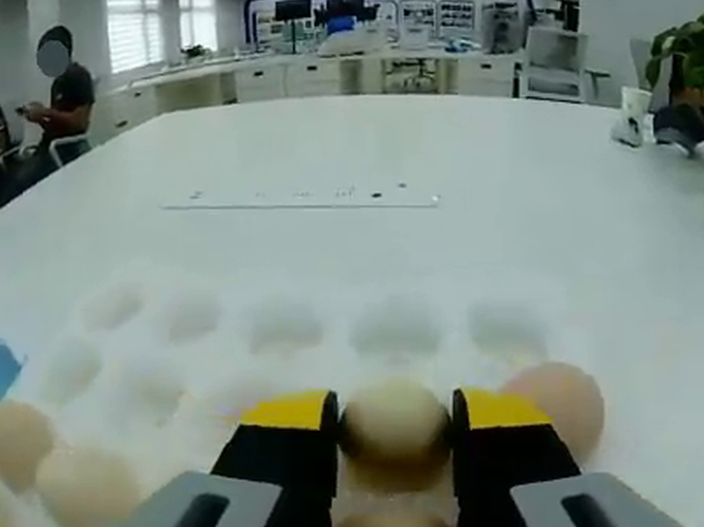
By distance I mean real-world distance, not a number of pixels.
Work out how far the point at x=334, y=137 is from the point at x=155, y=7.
Roughly 646 cm.

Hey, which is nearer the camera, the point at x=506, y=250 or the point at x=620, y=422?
The point at x=620, y=422.

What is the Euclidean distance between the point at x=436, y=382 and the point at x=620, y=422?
Roughly 10 cm.

